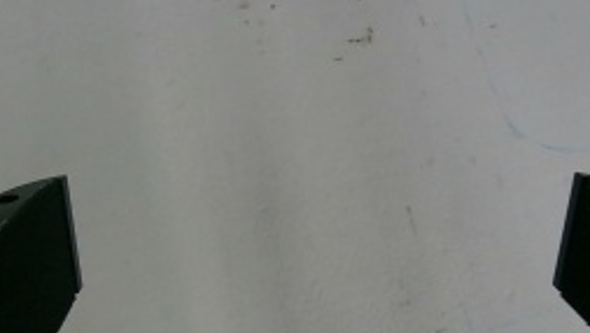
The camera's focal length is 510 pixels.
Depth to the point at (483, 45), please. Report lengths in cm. 27.7 centimeters
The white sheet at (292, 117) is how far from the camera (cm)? 25.7 centimeters
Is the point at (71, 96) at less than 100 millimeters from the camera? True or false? false
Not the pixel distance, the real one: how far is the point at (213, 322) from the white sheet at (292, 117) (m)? 0.106 meters
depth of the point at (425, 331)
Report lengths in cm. 24.3 centimeters
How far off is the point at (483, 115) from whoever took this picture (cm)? 26.8 centimeters
